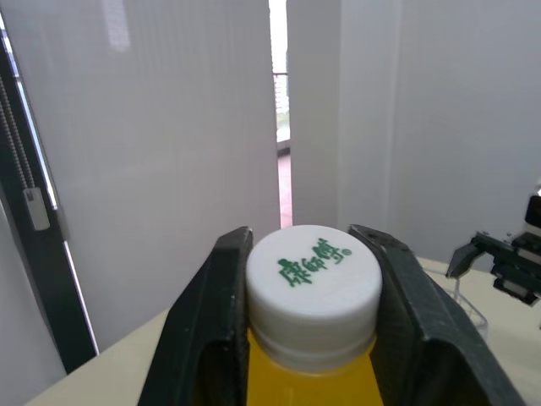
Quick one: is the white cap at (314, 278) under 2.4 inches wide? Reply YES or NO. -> YES.
